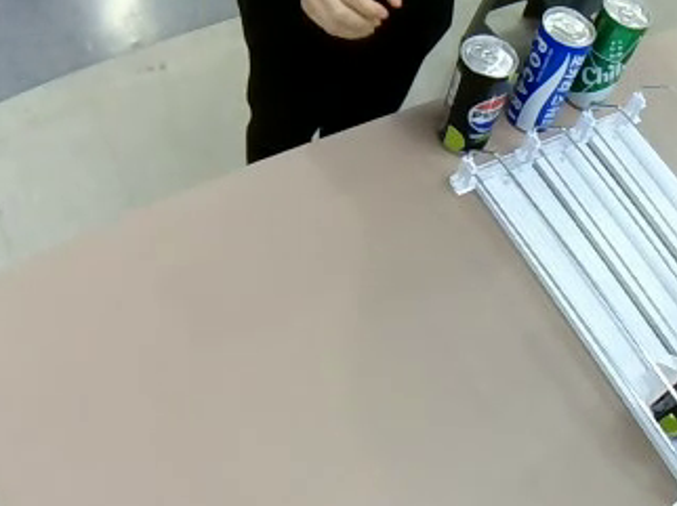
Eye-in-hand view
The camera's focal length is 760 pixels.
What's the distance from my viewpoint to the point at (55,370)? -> 23.4 inches.
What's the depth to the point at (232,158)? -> 71.2 inches.
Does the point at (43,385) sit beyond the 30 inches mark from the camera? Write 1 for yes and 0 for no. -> 0
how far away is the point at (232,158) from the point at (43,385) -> 49.8 inches.
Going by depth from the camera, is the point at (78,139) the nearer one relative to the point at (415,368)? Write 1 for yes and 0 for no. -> 0
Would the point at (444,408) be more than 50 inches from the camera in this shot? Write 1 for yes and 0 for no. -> 0
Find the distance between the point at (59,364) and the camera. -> 23.5 inches.
